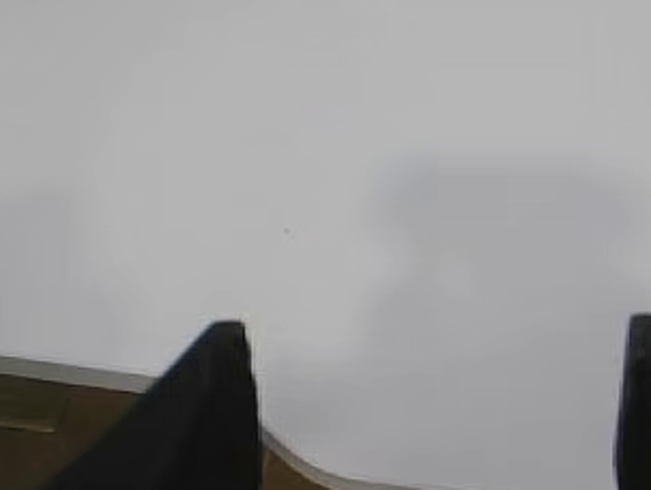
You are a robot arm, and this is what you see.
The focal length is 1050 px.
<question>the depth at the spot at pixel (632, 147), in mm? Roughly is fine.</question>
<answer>403 millimetres.</answer>
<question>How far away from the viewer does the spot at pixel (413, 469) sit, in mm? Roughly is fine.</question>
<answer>345 millimetres.</answer>
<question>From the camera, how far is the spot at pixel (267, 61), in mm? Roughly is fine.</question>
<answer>431 millimetres.</answer>
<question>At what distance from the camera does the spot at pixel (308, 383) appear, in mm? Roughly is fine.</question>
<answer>361 millimetres.</answer>
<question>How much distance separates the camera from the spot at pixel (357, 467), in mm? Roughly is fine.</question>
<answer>346 millimetres.</answer>
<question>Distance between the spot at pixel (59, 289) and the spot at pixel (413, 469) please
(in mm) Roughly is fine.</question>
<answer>139 millimetres.</answer>
